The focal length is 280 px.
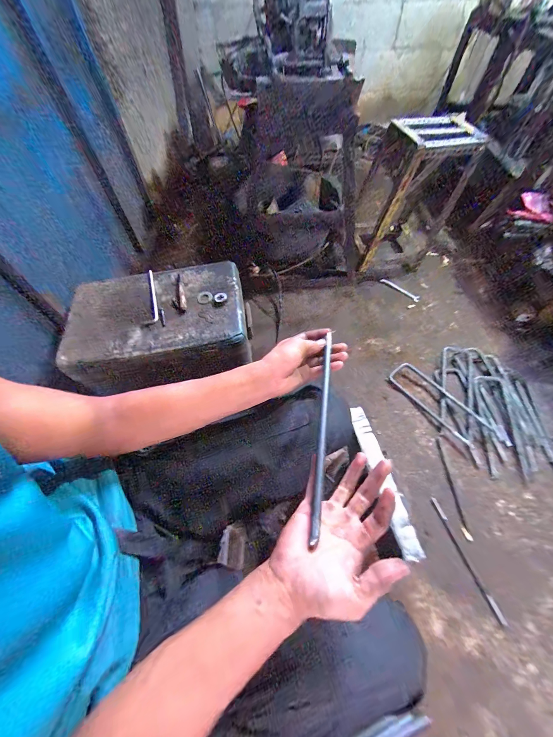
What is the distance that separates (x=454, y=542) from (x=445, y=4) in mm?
2750

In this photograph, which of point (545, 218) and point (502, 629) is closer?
point (502, 629)

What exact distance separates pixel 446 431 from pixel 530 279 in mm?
760

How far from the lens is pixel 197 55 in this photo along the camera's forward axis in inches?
66.58

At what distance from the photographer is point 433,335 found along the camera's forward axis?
115.7cm

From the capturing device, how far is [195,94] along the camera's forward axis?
4.542ft

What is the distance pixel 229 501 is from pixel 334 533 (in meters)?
0.206

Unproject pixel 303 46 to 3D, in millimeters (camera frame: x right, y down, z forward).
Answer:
(72, -866, 739)

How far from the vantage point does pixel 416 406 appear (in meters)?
1.002

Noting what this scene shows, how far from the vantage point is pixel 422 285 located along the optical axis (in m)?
1.320

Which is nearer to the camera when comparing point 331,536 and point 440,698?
point 331,536

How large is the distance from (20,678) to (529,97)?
2146 mm

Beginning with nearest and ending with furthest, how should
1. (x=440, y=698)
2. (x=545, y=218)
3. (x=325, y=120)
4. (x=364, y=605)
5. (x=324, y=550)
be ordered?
1. (x=364, y=605)
2. (x=324, y=550)
3. (x=440, y=698)
4. (x=325, y=120)
5. (x=545, y=218)

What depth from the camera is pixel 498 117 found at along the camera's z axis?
4.261ft

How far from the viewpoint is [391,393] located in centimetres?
103.2

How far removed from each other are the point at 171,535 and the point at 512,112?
2.051m

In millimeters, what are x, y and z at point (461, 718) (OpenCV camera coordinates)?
(410, 775, 609)

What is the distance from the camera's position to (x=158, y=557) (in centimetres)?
39.4

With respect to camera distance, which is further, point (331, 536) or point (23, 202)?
point (23, 202)

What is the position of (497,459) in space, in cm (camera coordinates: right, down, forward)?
(72.6, 29.9, 90.4)

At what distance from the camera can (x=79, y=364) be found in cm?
71.9

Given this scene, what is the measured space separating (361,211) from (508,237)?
624 mm

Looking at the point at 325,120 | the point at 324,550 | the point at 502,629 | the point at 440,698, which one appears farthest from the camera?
the point at 325,120
